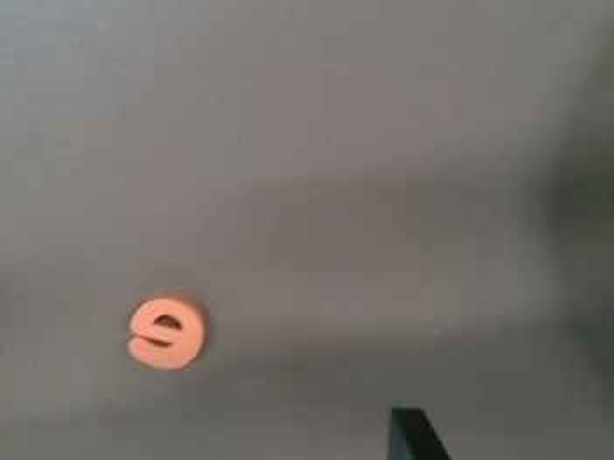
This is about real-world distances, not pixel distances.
- direct distance pixel column 307, row 86–pixel column 469, row 30: 55 millimetres.
- pixel column 128, row 436 z distance from camera: 251 millimetres.
- viewer distance to pixel column 459, row 147: 229 millimetres.
- farther from camera (pixel column 541, row 446 vs pixel column 469, row 30): Pixel column 541, row 446.
- pixel column 307, row 86 depth estimate: 224 millimetres.
